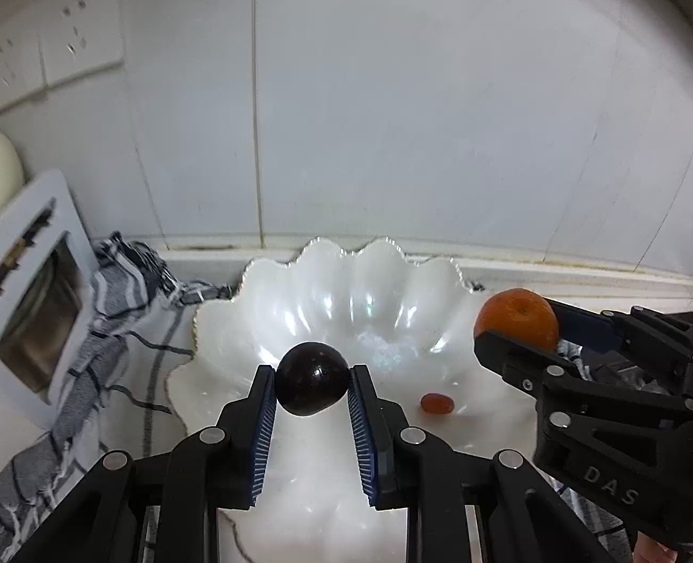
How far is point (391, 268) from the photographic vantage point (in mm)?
310

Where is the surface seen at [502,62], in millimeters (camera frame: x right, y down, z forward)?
(135, -180, 205)

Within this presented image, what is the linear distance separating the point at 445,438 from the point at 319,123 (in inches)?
10.65

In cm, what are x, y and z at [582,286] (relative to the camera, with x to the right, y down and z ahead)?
(35.1, 0.5, 39.3)

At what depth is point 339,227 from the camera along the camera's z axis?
0.317m

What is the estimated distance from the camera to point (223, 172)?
26.1cm

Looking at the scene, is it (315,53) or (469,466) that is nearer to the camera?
(469,466)

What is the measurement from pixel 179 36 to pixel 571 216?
0.434 metres

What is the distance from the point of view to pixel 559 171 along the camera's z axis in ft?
0.918

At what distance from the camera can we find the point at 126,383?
0.225m

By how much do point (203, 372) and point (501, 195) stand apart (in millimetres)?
313

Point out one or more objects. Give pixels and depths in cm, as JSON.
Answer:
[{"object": "white scalloped bowl", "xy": [428, 269], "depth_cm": 30.7}, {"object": "small red fruit", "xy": [436, 402], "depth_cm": 24.8}, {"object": "checked cloth", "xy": [89, 378], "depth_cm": 20.8}, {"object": "dark plum", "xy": [312, 379], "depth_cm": 11.1}]

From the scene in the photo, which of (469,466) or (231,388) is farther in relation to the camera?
(231,388)

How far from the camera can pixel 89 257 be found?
257 millimetres

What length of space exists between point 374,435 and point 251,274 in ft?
0.676

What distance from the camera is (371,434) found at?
0.256ft

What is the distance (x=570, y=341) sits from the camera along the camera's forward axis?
0.476 feet
